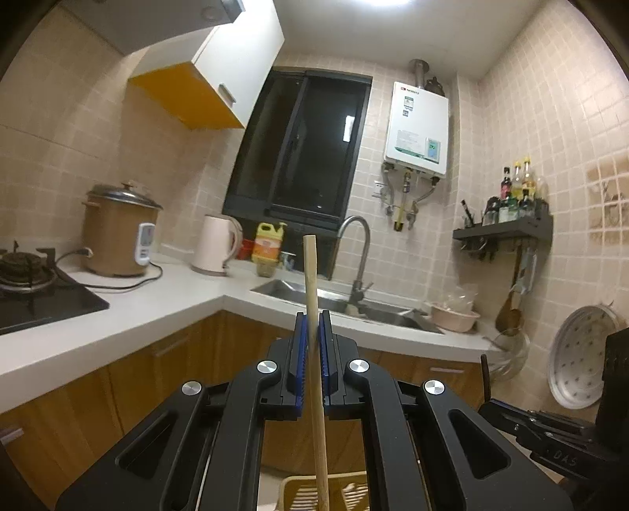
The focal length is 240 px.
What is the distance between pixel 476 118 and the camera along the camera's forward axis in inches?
39.87

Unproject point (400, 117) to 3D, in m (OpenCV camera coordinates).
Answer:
(0.458, -0.766, 1.075)

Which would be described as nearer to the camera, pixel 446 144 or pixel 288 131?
pixel 446 144

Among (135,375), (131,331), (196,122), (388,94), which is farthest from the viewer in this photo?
(388,94)

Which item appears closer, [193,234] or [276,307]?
[276,307]

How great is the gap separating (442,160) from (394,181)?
297mm

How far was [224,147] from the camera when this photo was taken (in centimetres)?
114.1

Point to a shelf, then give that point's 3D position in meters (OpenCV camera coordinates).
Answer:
(503,232), at (0.635, -0.094, 0.626)

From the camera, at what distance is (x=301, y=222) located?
4.376ft

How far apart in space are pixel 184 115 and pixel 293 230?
865 mm

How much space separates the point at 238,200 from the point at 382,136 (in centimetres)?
92.4

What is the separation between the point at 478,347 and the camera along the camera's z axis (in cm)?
66.3

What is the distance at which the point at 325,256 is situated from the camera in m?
1.32

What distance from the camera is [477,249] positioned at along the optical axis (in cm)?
83.8

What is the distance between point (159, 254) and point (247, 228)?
53.1 cm

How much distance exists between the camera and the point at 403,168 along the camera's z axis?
1158mm

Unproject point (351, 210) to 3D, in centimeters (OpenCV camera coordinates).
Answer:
(19.7, -26.3, 126.0)

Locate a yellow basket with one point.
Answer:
(346, 491)

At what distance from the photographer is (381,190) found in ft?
4.03

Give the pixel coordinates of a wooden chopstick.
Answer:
(313, 283)
